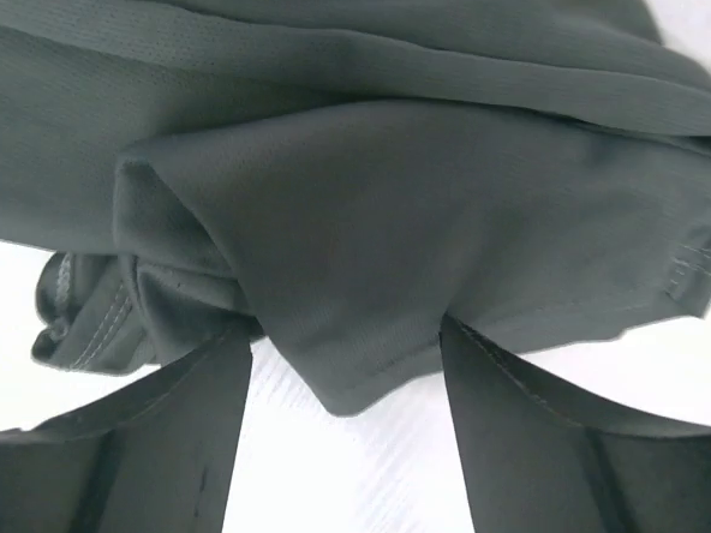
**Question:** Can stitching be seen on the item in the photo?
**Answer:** Yes, it can

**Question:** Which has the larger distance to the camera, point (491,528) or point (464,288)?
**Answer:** Point (464,288).

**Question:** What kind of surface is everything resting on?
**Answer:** A plain white surface

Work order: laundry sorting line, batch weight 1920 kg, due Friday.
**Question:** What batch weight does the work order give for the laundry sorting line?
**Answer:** 1920 kg

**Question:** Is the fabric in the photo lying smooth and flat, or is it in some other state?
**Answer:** It is crumpled and loosely folded over itself.

